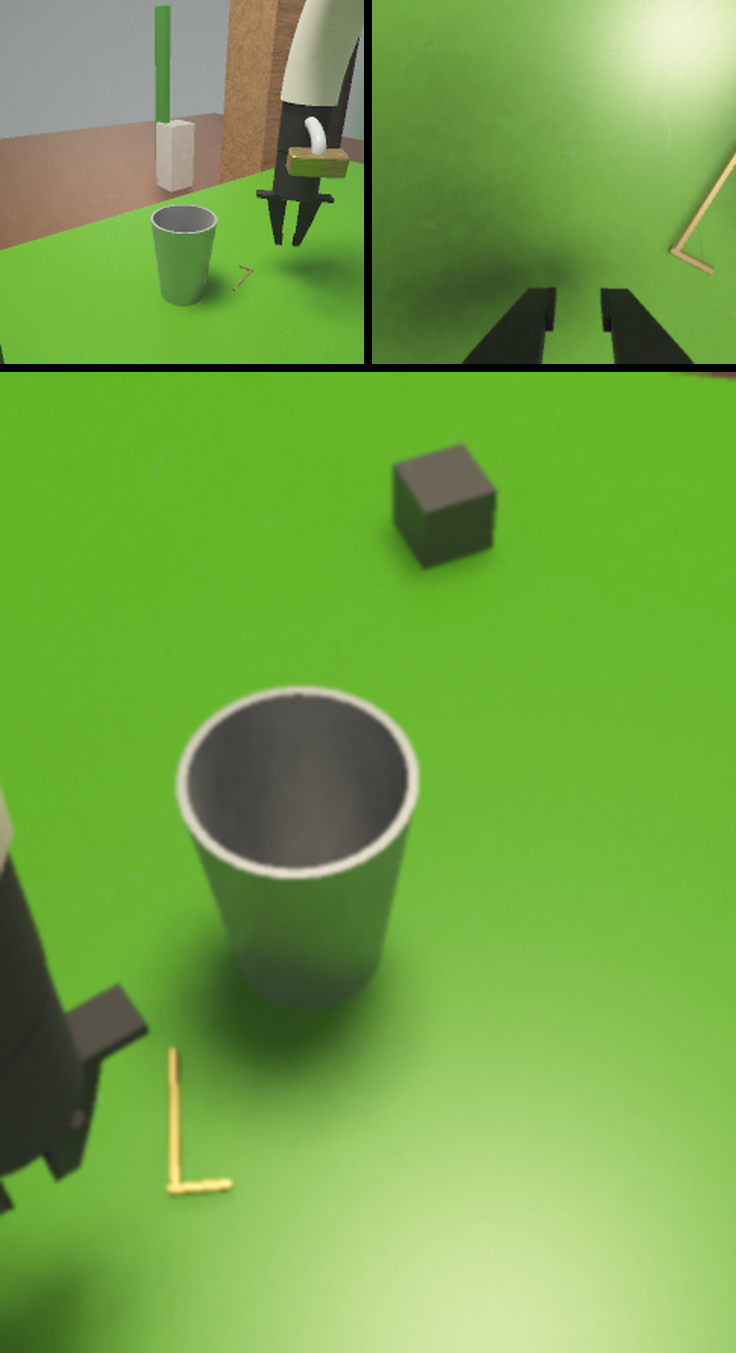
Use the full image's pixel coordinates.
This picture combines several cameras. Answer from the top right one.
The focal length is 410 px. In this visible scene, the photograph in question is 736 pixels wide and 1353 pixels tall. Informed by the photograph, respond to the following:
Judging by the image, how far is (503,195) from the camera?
0.178 metres

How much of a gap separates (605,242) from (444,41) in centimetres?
10.7

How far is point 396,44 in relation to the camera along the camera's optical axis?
0.542 feet

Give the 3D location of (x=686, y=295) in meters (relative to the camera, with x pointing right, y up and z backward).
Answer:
(0.059, -0.051, -0.185)

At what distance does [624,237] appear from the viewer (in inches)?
7.09

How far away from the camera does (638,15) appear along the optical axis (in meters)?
0.158

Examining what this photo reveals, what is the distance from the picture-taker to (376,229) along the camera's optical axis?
18.4 cm

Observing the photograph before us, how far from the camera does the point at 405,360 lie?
7.84 inches

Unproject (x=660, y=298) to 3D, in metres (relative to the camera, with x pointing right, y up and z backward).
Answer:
(0.047, -0.052, -0.186)

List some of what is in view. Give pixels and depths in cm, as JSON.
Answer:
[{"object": "hex key", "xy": [702, 209], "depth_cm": 17.2}]

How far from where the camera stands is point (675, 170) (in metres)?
0.172

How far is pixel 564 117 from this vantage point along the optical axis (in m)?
0.169
